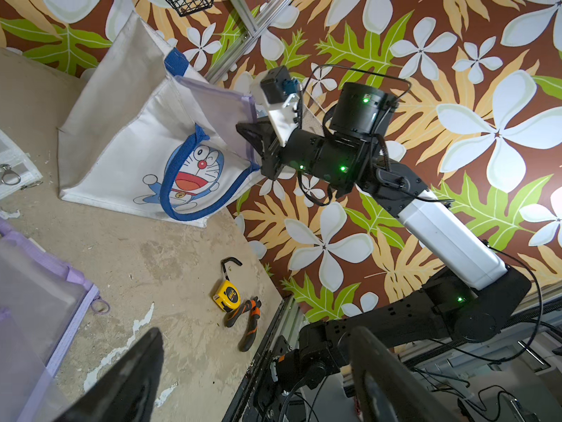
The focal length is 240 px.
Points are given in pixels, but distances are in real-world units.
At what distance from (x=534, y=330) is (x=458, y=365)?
0.606 ft

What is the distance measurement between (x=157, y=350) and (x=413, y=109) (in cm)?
77.1

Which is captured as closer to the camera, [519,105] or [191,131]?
[191,131]

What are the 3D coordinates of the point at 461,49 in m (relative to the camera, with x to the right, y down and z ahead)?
(0.447, -0.378, 0.633)

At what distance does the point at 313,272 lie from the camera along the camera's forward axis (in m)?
0.79

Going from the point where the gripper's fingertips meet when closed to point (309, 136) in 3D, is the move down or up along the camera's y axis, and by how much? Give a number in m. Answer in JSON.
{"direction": "up", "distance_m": 0.151}

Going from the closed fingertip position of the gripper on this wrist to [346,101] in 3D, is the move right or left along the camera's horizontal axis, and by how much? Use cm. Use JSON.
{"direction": "right", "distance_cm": 9.2}

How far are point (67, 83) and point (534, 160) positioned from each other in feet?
3.51

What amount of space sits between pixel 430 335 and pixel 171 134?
1.642 feet

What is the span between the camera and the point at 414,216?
0.35 metres

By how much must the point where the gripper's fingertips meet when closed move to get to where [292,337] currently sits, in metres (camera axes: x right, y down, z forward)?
(0.037, 0.276, 0.566)

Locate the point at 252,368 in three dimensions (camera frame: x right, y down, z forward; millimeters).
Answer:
(-59, 295, 472)

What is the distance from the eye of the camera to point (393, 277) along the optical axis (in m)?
0.72

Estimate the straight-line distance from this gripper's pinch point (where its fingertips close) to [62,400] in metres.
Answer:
0.28

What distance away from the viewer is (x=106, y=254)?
0.34m

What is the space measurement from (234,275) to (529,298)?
0.72 m

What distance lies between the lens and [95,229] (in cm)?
33.9

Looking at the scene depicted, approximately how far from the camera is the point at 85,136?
0.36 m

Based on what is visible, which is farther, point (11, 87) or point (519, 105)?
point (519, 105)

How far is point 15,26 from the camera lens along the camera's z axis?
14.70 inches

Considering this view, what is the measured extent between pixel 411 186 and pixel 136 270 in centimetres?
42.4

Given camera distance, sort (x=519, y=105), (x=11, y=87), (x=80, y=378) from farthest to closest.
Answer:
(x=519, y=105), (x=11, y=87), (x=80, y=378)

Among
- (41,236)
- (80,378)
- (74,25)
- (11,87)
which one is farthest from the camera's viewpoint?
(74,25)

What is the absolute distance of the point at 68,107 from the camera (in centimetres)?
42.3

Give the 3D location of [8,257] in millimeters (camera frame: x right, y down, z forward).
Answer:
(-305, 49, 236)

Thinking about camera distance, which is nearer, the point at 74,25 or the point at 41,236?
the point at 41,236

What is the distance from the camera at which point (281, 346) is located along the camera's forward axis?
1.906ft
